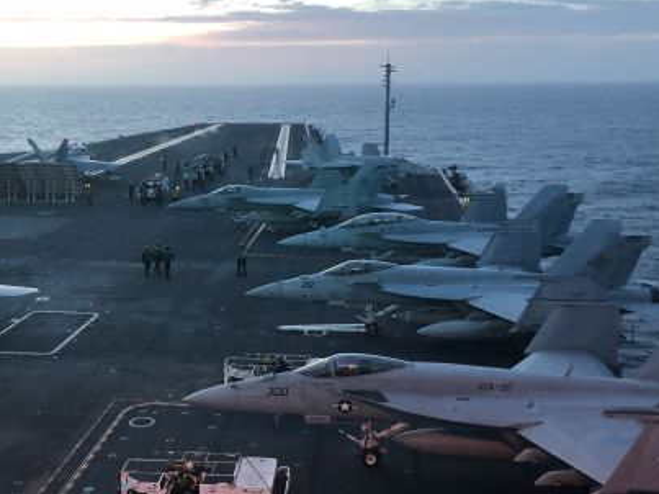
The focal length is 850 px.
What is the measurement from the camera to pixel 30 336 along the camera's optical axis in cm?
3369

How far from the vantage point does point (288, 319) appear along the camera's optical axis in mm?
37592

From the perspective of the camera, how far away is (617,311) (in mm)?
28096

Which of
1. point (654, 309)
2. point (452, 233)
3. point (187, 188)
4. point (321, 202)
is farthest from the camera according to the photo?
point (187, 188)

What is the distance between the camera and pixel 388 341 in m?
35.2

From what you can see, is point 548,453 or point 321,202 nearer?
point 548,453

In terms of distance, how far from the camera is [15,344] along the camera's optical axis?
1285 inches

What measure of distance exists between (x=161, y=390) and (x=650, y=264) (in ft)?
153

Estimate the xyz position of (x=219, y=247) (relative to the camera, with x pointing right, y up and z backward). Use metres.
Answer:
(-6.91, -0.06, -52.90)

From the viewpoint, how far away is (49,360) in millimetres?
30937

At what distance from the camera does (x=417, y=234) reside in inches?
1829

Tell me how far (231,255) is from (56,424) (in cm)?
2589

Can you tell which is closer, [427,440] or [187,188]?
[427,440]

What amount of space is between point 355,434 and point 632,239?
1793cm

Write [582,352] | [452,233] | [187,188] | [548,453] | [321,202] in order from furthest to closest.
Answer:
[187,188]
[321,202]
[452,233]
[582,352]
[548,453]

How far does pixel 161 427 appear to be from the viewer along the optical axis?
25172 millimetres

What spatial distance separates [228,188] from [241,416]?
112ft

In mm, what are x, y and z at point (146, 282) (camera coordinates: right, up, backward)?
(-9530, -1832, -43404)

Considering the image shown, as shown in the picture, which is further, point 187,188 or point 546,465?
point 187,188

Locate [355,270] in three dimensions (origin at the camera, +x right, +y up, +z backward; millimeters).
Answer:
(1070, -997, -35543)

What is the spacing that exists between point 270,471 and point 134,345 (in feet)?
46.5

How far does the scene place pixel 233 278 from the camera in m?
44.6

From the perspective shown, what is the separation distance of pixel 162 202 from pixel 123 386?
136 ft
